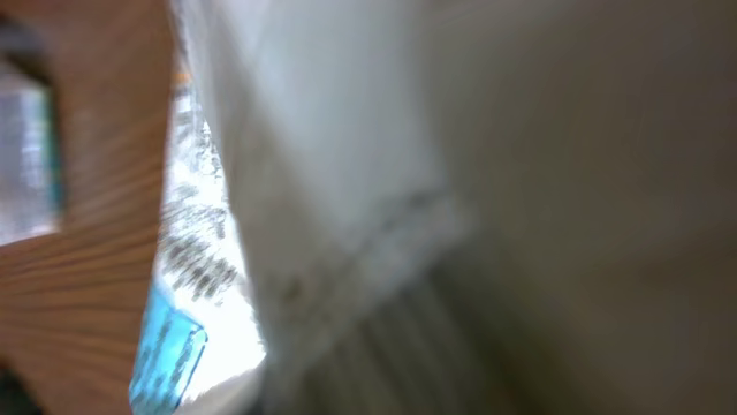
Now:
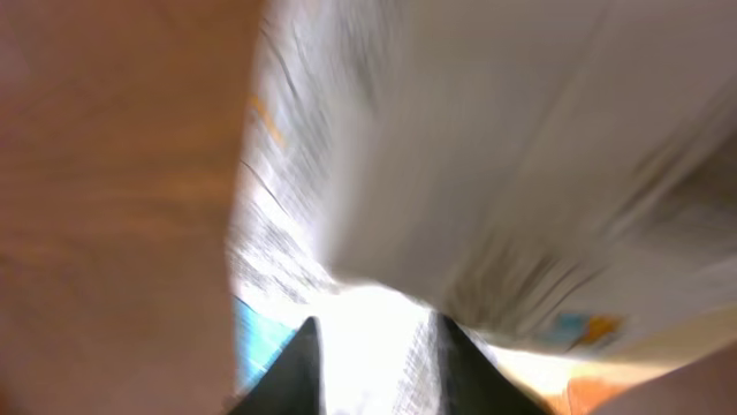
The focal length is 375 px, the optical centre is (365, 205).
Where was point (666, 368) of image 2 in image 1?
out of view
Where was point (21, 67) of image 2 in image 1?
[117, 225]
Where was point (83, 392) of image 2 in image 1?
out of view
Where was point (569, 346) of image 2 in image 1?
out of view
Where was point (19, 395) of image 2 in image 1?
out of view
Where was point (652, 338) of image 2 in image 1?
out of view
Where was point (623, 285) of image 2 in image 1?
out of view
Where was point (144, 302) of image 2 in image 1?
out of view
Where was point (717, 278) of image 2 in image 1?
out of view
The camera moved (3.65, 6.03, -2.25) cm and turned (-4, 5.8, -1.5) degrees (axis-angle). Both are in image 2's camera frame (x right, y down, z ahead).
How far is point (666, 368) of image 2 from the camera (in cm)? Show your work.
Match in image 1: out of view, so can't triangulate
Depth by eye ≈ 11.3 cm
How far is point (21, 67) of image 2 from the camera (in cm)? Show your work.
Match in image 1: (117, 225)
Lens distortion: small
Corrected for the turn = (117, 225) rotated by (4, -5.8, 1.5) degrees = (58, 192)
Disparity in y = 192 − 67 = 125 px
Pixels from centre = 192 − 205 = -13 px
Depth = (focal length × move down − pixels from centre × move ahead) / disparity = (375 × 6.03 − (-13) × (-2.25)) / 125 = (2261.25 − 29.25) / 125 = 2232 / 125 = 17.9 cm
